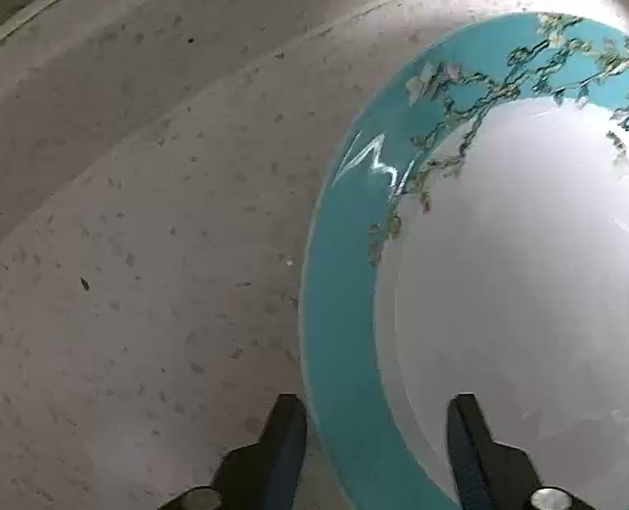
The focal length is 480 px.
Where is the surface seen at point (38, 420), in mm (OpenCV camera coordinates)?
(-92, 51, 132)

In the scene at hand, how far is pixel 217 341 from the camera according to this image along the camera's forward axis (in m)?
0.143

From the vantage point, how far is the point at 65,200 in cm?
14.5

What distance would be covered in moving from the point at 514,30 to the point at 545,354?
0.110m

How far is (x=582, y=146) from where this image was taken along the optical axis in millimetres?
153

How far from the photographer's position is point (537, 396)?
14.2 cm

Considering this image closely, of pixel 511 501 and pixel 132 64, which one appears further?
pixel 132 64

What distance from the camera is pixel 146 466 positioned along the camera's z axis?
5.15 inches

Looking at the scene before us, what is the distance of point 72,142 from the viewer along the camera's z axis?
142 millimetres

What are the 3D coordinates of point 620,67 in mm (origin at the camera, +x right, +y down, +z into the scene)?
(115, -76, 148)

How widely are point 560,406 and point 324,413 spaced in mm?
82

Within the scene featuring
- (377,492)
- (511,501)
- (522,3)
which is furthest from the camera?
(522,3)

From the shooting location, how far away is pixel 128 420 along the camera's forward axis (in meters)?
0.134

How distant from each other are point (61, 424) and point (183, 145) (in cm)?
9.8

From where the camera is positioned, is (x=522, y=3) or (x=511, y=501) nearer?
(x=511, y=501)

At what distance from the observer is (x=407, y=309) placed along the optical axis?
0.478 feet

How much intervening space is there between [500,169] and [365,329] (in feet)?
0.228

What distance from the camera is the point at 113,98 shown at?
143 millimetres

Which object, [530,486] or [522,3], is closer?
[530,486]

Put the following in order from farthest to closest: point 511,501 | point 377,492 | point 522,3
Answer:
point 522,3, point 377,492, point 511,501

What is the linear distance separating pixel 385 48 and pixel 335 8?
0.024 m

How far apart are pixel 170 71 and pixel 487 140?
0.353ft

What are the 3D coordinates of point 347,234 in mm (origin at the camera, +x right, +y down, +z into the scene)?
(9, -6, 138)
